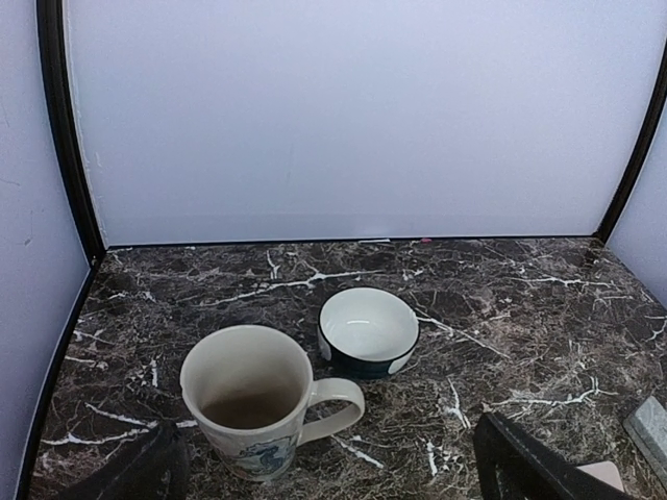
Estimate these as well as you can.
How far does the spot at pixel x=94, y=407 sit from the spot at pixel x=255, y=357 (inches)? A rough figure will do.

9

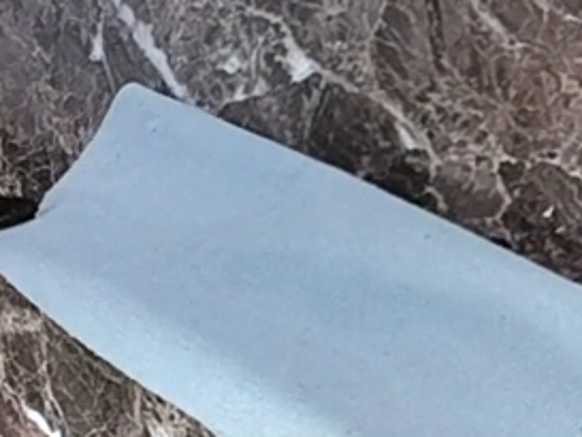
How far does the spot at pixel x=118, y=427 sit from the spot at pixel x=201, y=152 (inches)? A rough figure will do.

3

